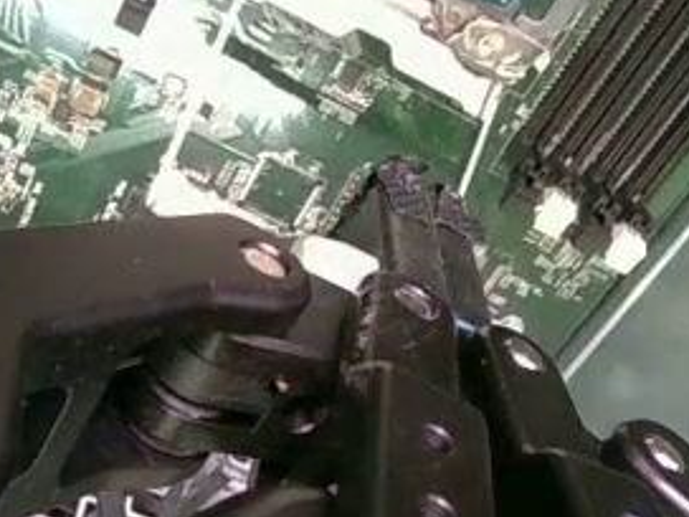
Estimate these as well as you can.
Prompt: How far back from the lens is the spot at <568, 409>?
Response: around 12.1cm

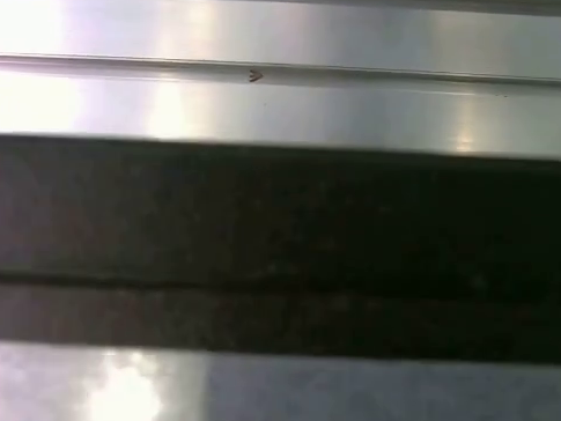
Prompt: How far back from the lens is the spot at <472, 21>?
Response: around 21.1cm

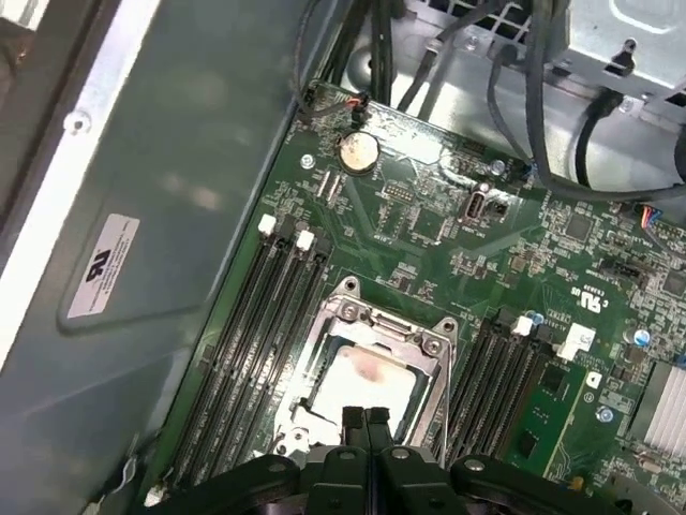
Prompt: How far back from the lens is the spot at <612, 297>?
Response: around 22.2cm

